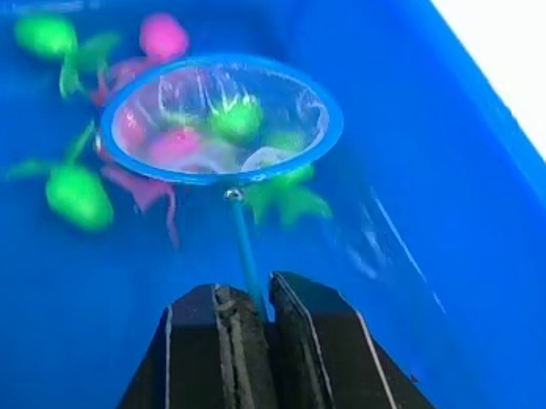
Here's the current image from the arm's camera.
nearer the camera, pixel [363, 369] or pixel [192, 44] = pixel [363, 369]
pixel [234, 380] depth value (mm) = 66
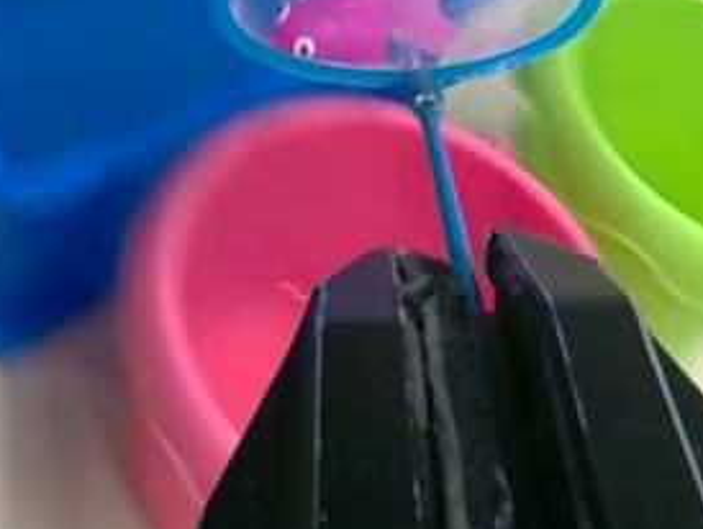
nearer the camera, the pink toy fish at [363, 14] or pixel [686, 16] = pink toy fish at [363, 14]
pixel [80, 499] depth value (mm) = 258
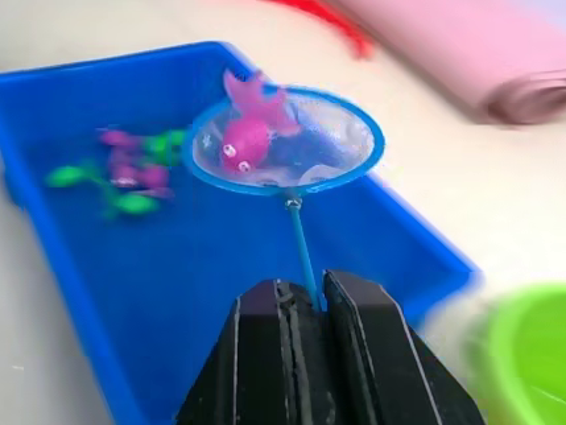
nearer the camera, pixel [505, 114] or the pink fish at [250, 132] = pink fish at [250, 132]
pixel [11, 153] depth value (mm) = 302
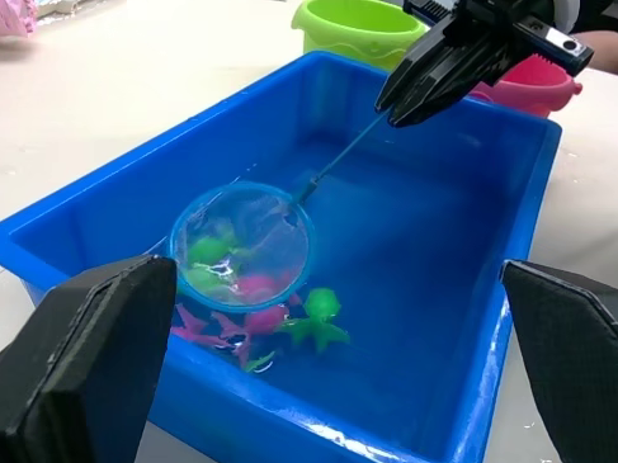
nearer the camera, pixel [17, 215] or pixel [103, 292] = pixel [103, 292]
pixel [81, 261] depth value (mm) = 225
